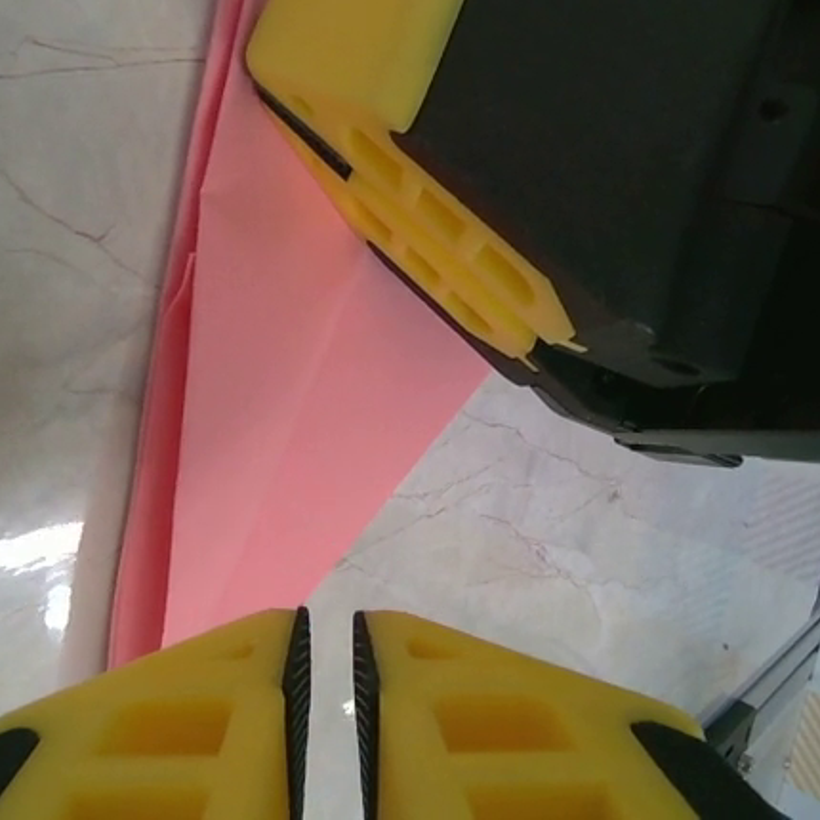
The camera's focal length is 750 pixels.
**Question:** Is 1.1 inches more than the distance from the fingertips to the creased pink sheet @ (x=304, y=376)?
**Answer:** No.

